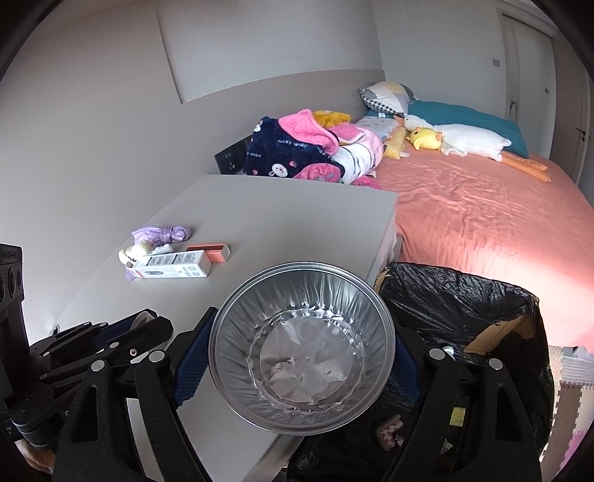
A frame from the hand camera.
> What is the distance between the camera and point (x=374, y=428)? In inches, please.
12.2 in.
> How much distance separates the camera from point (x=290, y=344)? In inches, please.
4.3 in.
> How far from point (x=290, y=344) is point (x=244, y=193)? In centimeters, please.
37.9 cm.
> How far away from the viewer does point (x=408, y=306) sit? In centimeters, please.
38.3 cm.
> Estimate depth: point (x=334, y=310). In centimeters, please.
11.3 cm.
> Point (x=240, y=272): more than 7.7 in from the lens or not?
Yes.
